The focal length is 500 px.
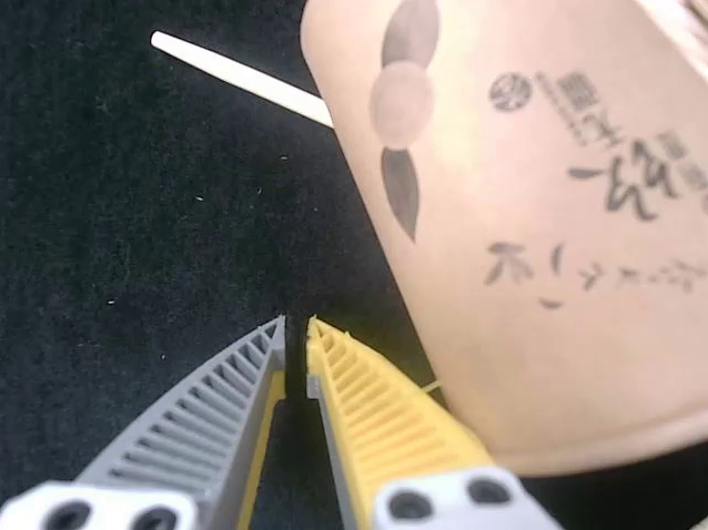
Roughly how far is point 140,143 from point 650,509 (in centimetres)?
16.6

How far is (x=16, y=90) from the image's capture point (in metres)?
0.14

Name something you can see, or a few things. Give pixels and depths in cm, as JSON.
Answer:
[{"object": "stray chopstick", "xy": [238, 77], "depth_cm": 13.6}]

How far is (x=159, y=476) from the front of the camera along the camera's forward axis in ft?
0.26

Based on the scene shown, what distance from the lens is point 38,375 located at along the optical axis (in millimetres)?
133

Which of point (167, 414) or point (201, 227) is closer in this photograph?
point (167, 414)

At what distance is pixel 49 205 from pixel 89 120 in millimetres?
26

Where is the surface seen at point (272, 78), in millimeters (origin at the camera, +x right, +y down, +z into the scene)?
(-22, -51, 137)

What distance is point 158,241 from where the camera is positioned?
13.4 centimetres

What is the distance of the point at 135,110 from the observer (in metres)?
0.14

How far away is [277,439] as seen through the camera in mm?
133

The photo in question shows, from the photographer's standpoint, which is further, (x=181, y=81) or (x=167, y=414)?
(x=181, y=81)

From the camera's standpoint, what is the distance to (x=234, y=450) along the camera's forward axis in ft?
0.28

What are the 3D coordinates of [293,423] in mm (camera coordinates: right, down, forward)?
(-16, 42, 133)

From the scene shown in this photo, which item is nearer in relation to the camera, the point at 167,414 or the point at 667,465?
the point at 167,414

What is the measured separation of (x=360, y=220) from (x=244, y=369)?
51 millimetres

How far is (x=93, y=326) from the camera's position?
0.13 m
